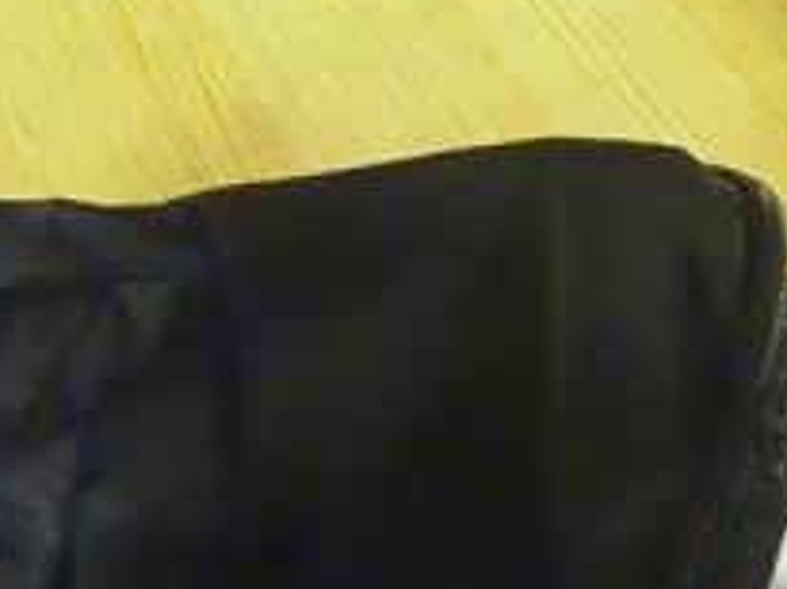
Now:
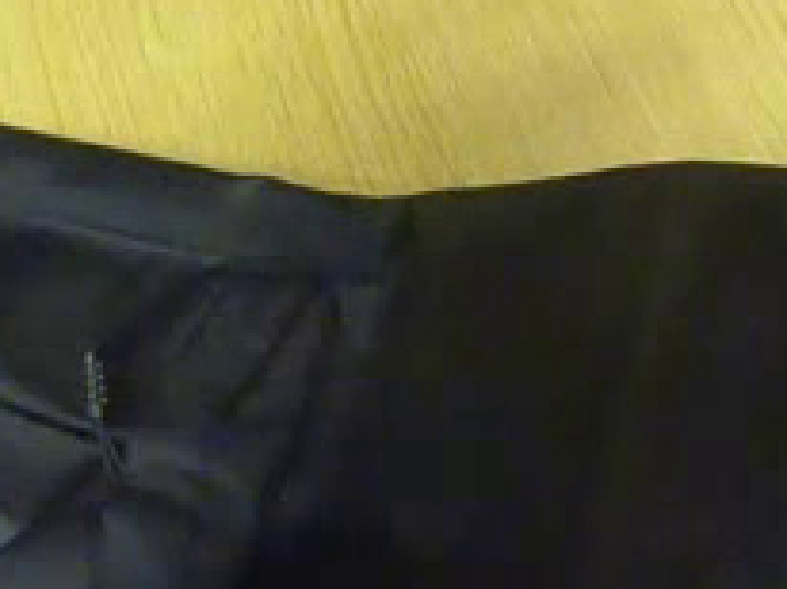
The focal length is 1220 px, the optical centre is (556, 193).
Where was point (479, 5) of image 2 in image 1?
[335, 76]
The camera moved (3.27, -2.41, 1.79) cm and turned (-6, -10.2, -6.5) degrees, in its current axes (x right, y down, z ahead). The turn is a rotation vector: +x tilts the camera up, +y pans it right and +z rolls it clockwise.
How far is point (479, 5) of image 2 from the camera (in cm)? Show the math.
In image 1: (335, 76)
Lens distortion: too large to triangulate
Depth by eye: about 41.8 cm
